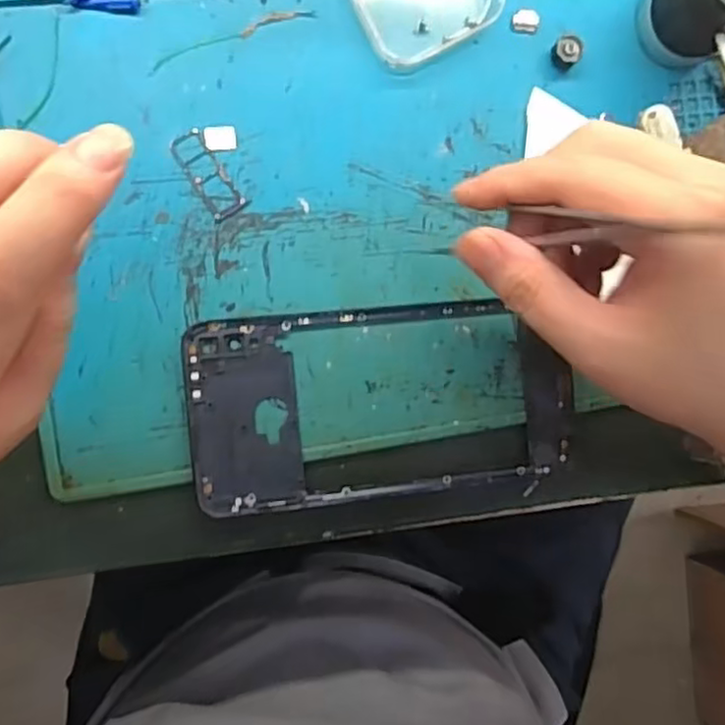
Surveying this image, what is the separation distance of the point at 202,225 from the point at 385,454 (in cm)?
13.2

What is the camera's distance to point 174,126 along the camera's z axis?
0.291m

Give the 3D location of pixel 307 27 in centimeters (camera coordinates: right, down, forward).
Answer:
(-2.4, -14.8, 30.0)

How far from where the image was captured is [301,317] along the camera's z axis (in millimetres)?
301

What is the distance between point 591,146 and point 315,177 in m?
0.123

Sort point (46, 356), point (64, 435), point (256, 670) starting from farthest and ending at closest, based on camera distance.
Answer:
1. point (256, 670)
2. point (64, 435)
3. point (46, 356)

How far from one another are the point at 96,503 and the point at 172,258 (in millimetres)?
111

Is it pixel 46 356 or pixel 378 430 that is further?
pixel 378 430

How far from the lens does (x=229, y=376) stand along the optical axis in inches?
11.71

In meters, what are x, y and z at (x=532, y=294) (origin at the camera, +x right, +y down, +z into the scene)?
(0.058, -0.023, 0.229)

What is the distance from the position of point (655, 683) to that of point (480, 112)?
1.263 metres

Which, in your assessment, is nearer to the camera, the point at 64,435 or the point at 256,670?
the point at 64,435

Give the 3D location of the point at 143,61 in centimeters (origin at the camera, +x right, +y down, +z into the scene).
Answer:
(-9.3, -12.8, 28.7)

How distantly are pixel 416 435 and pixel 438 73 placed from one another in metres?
0.166

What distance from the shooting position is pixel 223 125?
295 millimetres

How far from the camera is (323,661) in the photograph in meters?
0.407

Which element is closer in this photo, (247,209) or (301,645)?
(247,209)

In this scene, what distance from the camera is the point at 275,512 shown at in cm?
29.7

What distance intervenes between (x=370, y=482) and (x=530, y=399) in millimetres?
86

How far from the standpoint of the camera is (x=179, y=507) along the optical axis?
0.298 m

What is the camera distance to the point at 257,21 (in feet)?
0.971

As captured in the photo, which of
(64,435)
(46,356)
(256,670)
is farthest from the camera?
(256,670)

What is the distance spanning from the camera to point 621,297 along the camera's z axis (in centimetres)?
22.1
